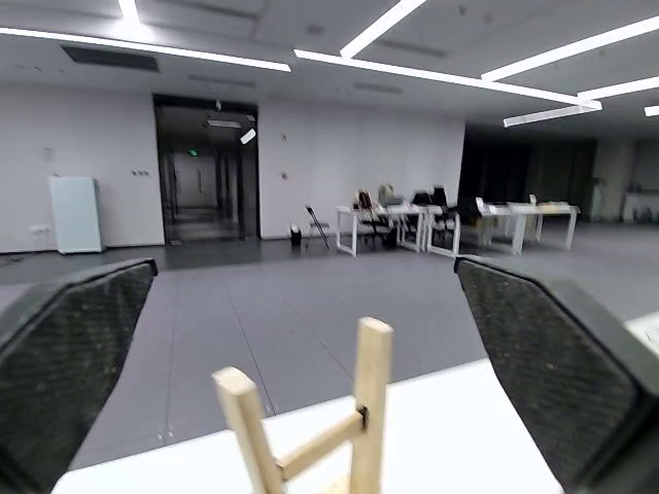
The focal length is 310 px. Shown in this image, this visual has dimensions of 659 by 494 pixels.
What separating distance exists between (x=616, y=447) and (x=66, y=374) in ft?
0.31

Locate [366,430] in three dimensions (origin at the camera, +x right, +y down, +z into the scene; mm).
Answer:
(39, 167, 302)

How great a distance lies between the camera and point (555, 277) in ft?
0.22

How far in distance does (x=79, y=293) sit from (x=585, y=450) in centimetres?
9.8

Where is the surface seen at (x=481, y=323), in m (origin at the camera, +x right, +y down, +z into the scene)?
(0.042, 0.018, 0.085)

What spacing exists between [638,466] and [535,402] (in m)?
0.02

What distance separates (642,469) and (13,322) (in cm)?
10.0

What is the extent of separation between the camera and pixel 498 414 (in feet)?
1.74

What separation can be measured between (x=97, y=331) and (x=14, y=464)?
2.8 centimetres

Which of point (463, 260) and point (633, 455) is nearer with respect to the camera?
point (633, 455)

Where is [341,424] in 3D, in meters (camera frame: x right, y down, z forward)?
(0.014, 0.154, 0.290)

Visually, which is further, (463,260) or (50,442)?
(463,260)

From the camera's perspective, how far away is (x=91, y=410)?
2.71 inches

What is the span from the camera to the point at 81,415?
0.07 m

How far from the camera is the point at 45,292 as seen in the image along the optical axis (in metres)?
0.06

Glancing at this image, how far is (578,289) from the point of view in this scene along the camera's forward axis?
63mm

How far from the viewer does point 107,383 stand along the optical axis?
75mm

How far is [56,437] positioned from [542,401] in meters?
0.09

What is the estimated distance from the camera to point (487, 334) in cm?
8.1

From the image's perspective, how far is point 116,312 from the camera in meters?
0.08
